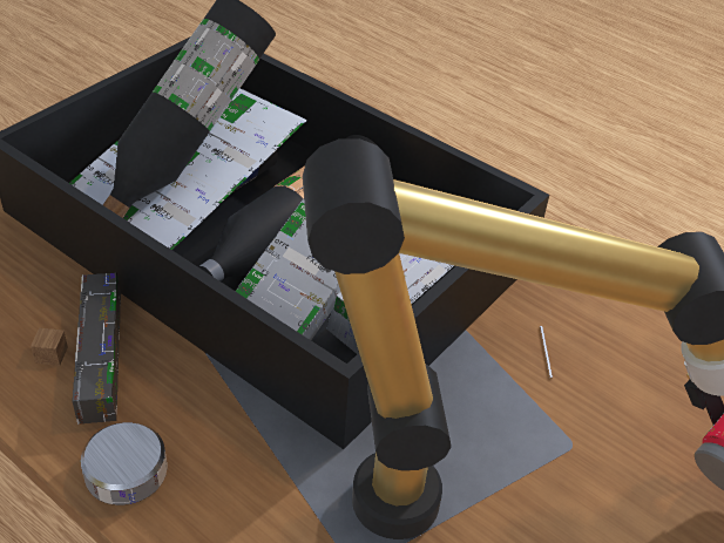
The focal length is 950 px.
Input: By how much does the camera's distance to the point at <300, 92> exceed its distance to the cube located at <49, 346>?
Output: 29 cm.
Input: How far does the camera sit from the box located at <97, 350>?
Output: 107 cm.
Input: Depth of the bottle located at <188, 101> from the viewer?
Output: 119 cm.
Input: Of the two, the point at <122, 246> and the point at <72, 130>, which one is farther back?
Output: The point at <72, 130>.
